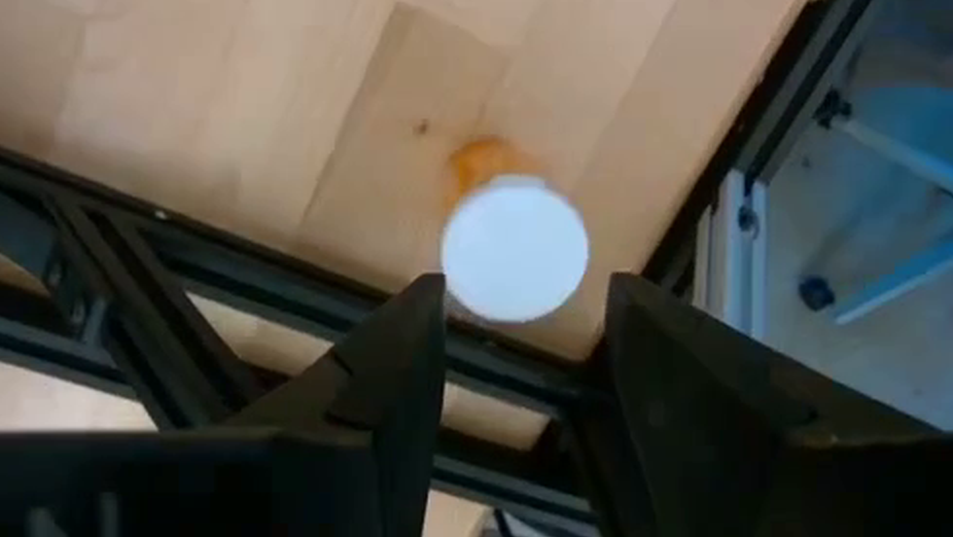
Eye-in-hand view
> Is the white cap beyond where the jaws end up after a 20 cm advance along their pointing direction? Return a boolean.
False
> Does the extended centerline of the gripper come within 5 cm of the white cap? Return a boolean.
True
